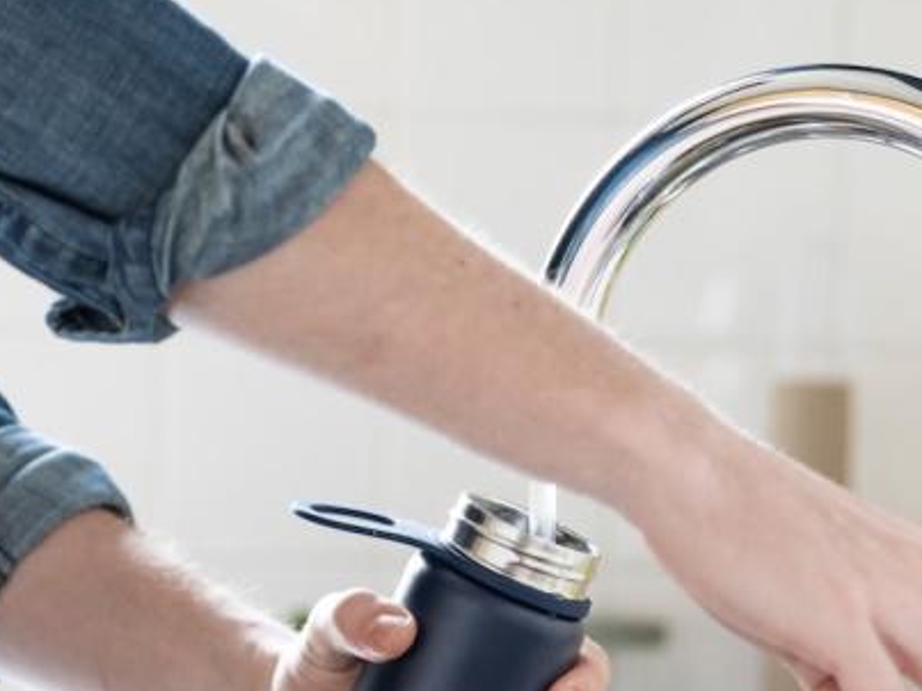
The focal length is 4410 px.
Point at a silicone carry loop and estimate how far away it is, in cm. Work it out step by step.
Pixel: (438, 552)
Endpoints: (298, 499), (584, 614)
Size in the image = √((584 − 298)² + (614 − 499)²) = 308 px
Physical size ≈ 12.0 cm
Depth = focal length × physical size / size in the image = 4410 × 12.0 / 308 = 171.8 cm
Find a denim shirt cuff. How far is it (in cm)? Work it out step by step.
Pixel: (229, 200)
Endpoints: (62, 337), (335, 101)
Size in the image = √((335 − 62)² + (337 − 101)²) = 361 px
Physical size ≈ 12.7 cm
Depth = focal length × physical size / size in the image = 4410 × 12.7 / 361 = 155.1 cm
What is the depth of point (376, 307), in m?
1.55
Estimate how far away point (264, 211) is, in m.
1.55
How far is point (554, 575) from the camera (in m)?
1.70
